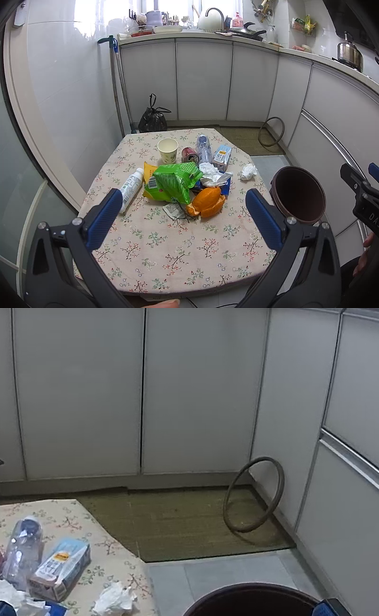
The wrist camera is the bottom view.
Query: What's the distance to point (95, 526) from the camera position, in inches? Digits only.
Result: 25.9
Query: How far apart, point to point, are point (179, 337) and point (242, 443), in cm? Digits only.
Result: 43.9
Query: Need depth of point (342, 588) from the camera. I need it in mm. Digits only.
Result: 742
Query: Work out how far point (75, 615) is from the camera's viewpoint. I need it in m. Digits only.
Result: 0.453
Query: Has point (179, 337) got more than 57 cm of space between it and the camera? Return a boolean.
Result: true
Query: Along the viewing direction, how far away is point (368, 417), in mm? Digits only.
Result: 672
